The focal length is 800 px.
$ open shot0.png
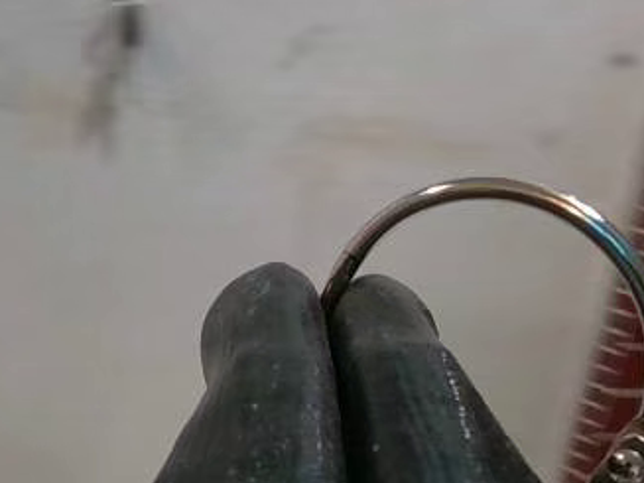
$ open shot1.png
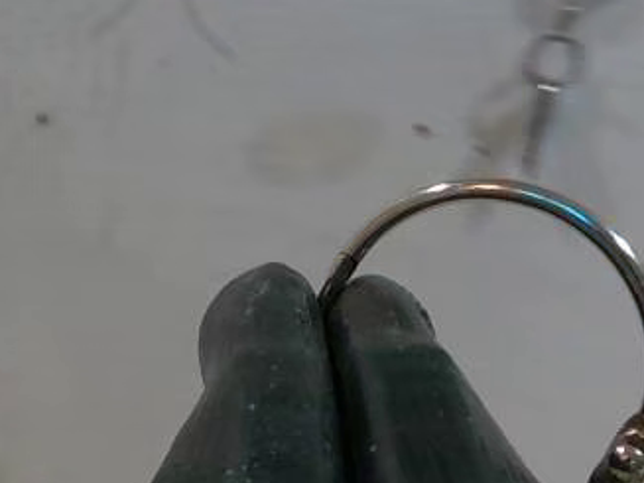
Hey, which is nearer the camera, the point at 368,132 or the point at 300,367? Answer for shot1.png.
The point at 300,367 sits closer.
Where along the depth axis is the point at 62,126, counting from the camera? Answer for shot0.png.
Maybe 67.0 cm.
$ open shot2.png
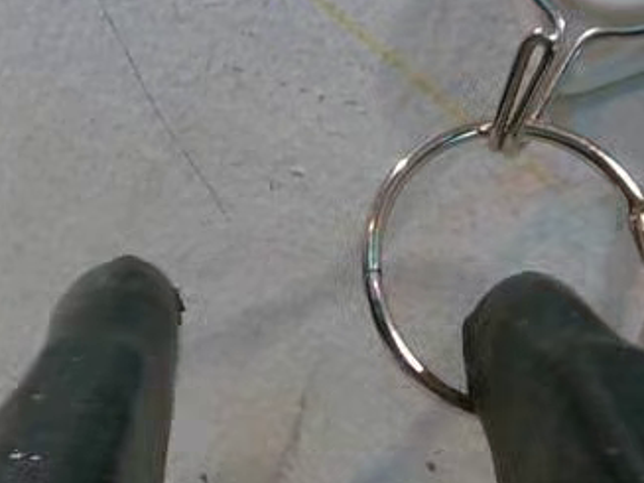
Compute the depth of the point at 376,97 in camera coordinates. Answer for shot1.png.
Roughly 43.6 cm.
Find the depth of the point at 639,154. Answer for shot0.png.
The point at 639,154 sits about 74.5 cm away.
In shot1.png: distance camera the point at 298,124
45.3 cm.
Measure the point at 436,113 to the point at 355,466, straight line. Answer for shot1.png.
roughly 37.5 cm
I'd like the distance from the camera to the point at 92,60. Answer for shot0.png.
Around 65.4 cm.
